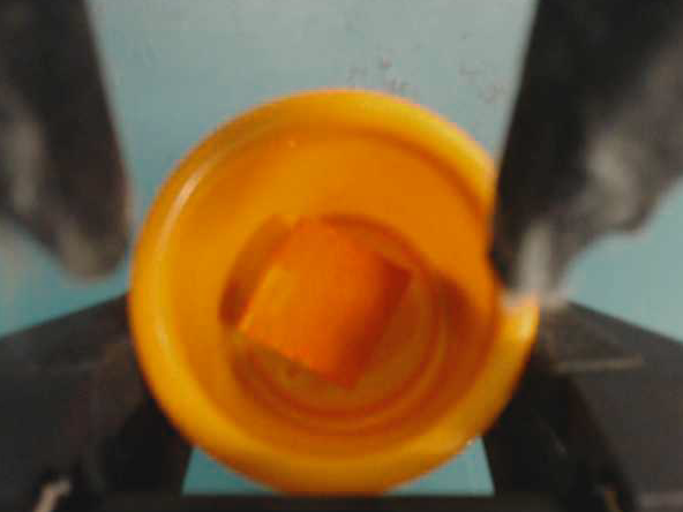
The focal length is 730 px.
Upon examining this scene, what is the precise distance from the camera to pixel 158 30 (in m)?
0.235

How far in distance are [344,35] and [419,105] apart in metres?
0.033

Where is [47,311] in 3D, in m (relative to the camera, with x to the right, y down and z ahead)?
(-0.090, 0.017, 0.225)

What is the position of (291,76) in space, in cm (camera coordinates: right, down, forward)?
(-1.6, -5.7, 23.1)

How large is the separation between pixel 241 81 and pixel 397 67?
49 mm

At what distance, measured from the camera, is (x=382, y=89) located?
9.02 inches

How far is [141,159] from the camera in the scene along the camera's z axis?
23.0cm

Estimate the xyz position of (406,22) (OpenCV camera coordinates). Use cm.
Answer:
(2.1, -7.4, 23.0)

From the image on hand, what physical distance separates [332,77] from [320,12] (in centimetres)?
2.2

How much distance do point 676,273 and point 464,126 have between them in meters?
0.076

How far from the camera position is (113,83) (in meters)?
0.234

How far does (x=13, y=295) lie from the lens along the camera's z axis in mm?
225

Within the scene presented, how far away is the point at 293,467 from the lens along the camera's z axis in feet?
0.316

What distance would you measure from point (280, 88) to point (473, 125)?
0.061 metres

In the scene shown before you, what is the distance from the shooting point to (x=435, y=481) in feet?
0.691

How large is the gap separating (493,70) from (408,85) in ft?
0.087

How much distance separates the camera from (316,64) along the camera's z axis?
0.231 m

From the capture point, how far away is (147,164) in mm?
230
